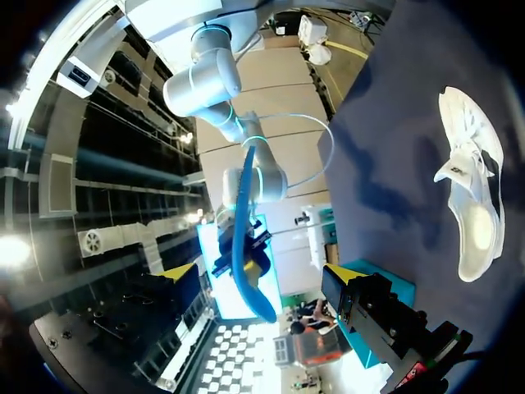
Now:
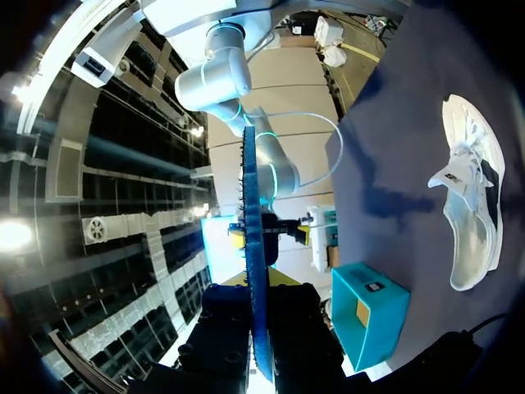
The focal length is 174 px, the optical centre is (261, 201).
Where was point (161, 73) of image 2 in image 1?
[146, 82]
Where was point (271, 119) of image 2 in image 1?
[262, 121]
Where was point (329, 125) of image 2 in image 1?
[318, 124]
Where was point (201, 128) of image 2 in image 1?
[190, 134]
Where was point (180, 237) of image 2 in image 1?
[177, 245]
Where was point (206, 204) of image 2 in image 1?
[200, 210]
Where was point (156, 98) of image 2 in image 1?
[143, 107]
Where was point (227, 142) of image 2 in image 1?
[218, 146]
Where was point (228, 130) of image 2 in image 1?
[219, 134]
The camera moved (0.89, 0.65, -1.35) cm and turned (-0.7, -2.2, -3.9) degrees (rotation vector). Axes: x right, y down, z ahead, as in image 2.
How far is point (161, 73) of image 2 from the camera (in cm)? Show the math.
In image 1: (146, 82)
Lens distortion: too large to triangulate
Estimated depth ≈ 421.9 cm
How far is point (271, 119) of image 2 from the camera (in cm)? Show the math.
In image 1: (262, 121)
Lens distortion: too large to triangulate
Estimated depth ≈ 210.9 cm
